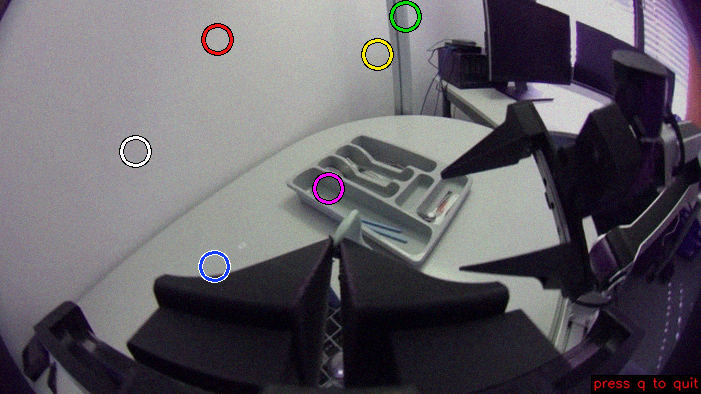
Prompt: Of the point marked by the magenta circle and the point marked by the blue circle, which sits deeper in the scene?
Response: the point marked by the magenta circle

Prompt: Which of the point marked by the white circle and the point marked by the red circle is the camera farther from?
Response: the point marked by the red circle

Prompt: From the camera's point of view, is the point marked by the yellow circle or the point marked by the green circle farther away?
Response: the point marked by the yellow circle

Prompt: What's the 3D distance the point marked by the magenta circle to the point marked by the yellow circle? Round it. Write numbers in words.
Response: thirty-two inches

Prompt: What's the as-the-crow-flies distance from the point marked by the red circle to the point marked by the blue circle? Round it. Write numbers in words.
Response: twenty-three inches

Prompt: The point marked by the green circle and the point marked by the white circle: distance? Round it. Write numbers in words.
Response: thirty-eight inches

